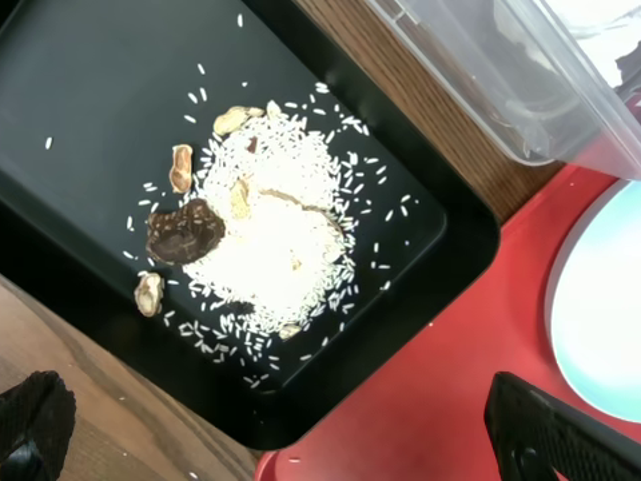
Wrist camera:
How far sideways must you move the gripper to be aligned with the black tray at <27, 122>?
Left 5 in.
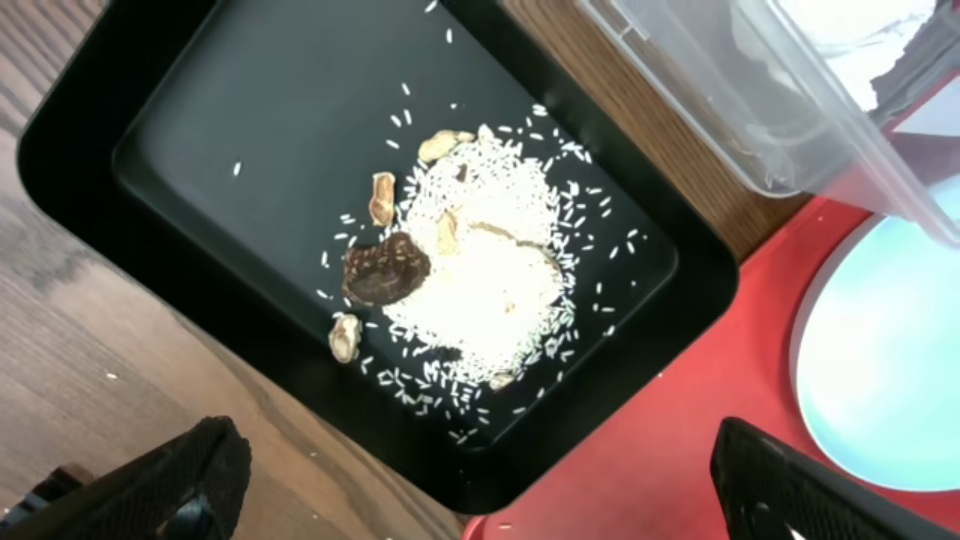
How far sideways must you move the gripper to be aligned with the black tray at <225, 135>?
Left 5 in.
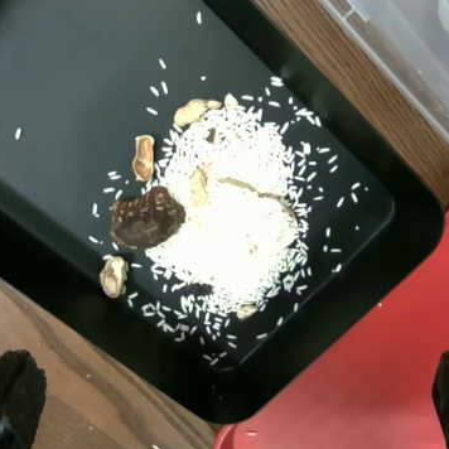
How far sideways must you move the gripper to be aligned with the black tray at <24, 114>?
Left 5 in.
